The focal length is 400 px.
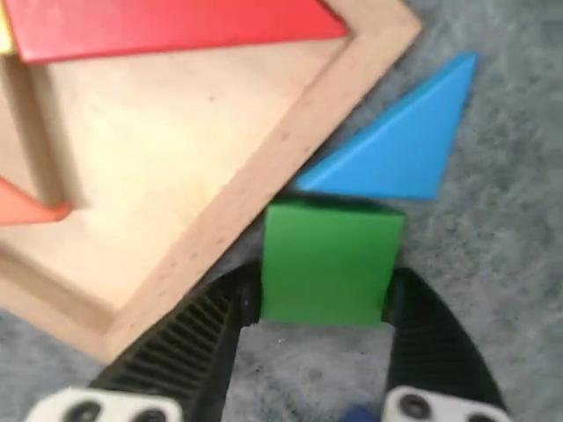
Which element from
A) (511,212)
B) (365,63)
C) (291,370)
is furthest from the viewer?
(291,370)

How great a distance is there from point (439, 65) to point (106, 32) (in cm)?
7.6

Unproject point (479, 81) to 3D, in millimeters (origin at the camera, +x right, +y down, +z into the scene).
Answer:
(50, -31, 99)

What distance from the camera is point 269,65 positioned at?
9.4 centimetres

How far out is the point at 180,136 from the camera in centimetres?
10.1

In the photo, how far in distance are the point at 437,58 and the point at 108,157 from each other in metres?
0.085

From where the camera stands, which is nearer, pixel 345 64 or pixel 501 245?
pixel 345 64

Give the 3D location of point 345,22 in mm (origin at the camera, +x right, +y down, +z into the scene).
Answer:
(15, -39, 85)

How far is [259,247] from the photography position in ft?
0.381

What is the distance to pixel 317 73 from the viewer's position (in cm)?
9.5

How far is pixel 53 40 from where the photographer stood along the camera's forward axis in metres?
0.082

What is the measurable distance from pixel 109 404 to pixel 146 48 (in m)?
0.069

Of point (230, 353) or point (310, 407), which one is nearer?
point (230, 353)

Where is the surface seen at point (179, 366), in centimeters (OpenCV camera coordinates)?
(-2.0, 3.3, 8.4)

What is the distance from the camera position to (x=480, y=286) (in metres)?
0.123

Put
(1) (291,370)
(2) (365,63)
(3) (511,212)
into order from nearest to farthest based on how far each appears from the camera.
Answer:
(2) (365,63)
(3) (511,212)
(1) (291,370)

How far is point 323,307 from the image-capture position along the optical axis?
0.113m

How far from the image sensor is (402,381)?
7.9 centimetres

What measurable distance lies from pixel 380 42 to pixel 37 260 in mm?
107

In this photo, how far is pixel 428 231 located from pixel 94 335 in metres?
0.100

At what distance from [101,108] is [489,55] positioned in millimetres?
95

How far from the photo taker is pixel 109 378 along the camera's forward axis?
0.257ft
